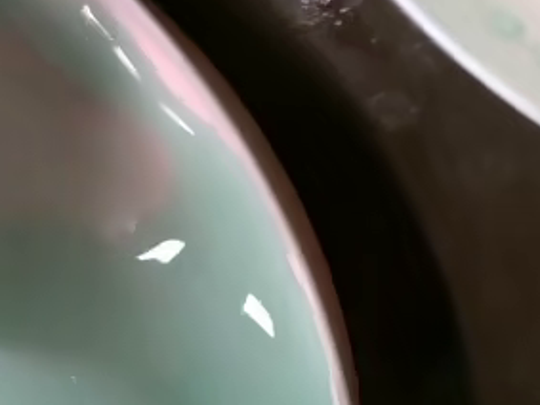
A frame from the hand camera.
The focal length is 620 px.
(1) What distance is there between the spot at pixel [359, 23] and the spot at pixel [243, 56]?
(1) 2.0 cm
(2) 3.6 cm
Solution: (1) 2.0 cm
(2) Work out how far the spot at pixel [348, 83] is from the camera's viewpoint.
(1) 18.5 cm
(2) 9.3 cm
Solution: (2) 9.3 cm
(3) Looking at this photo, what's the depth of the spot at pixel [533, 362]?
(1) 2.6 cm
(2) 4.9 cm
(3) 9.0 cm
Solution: (3) 9.0 cm
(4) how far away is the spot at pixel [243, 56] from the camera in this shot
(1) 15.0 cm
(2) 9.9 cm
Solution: (2) 9.9 cm
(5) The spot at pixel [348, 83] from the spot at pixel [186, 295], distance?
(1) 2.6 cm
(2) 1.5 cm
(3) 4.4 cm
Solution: (3) 4.4 cm
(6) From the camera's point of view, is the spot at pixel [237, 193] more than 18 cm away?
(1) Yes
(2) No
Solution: (2) No
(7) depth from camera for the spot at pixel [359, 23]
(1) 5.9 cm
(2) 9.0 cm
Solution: (2) 9.0 cm
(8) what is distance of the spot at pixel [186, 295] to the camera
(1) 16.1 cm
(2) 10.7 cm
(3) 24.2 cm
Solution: (2) 10.7 cm
